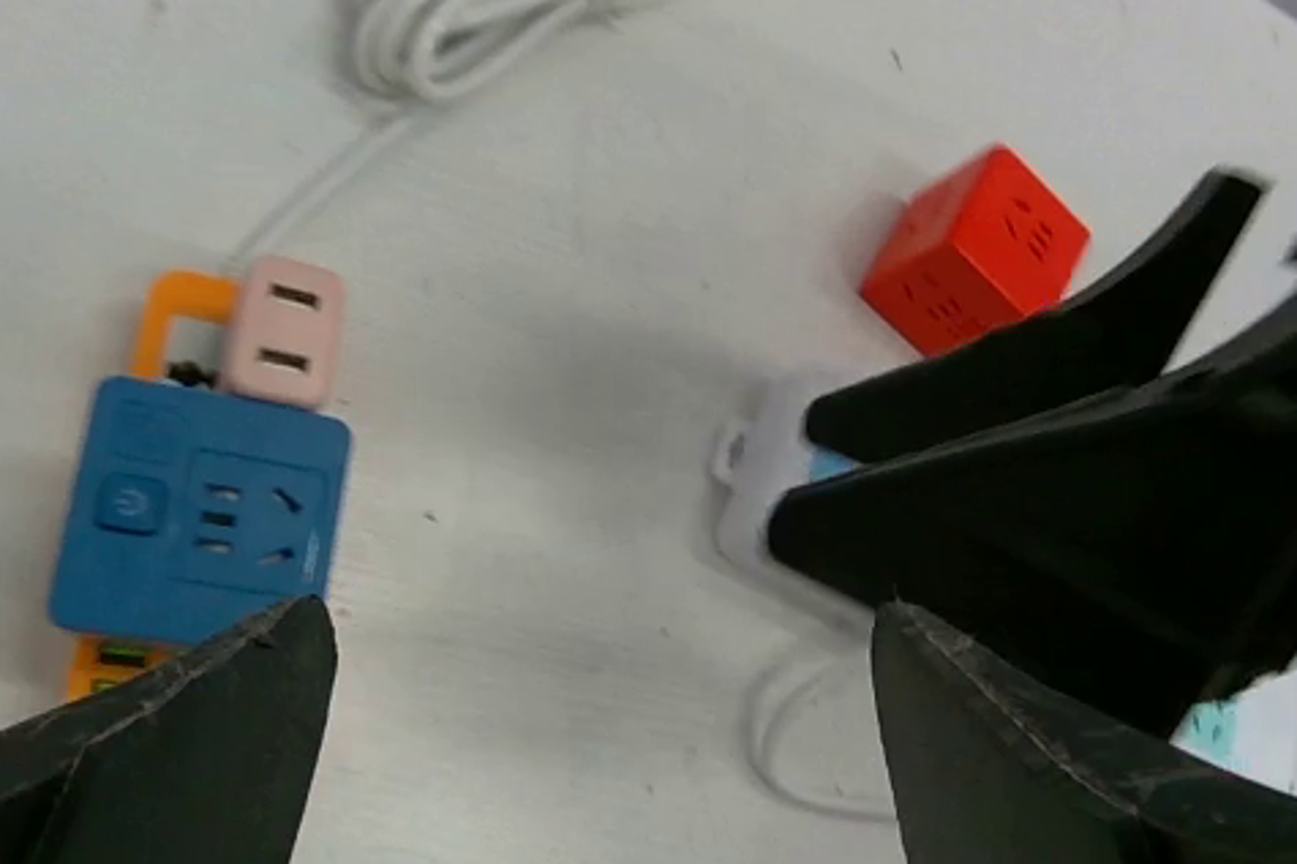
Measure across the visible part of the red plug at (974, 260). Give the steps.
Physical size ≈ 8.1 cm
Opposite edges: (901, 334), (1047, 188)
Apparent size = √((1047 − 901)² + (334 − 188)²) = 206 px
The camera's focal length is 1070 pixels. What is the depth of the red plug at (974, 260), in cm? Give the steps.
Depth = focal length × physical size / apparent size = 1070 × 8.1 / 206 = 42.1 cm
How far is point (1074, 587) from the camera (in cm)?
18.4
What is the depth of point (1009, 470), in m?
0.18
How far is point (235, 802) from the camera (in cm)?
11.7
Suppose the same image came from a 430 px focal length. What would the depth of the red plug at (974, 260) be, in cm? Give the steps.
Depth = focal length × physical size / apparent size = 430 × 8.1 / 206 = 16.9 cm
